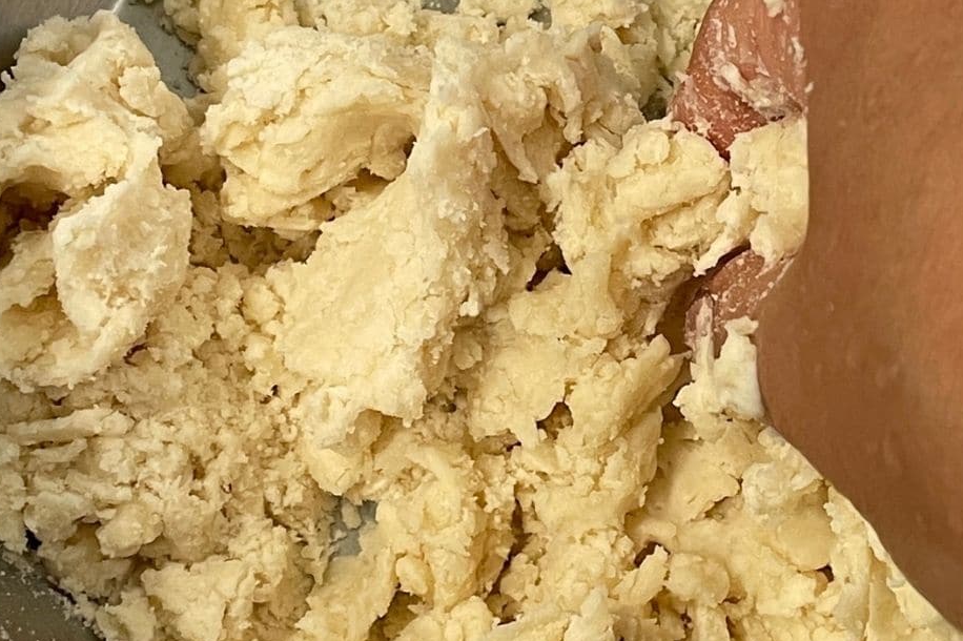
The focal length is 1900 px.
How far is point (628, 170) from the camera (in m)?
0.320
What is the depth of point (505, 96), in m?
0.321
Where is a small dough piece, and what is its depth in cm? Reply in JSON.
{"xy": [402, 268], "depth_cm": 31.8}
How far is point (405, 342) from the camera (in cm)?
31.7
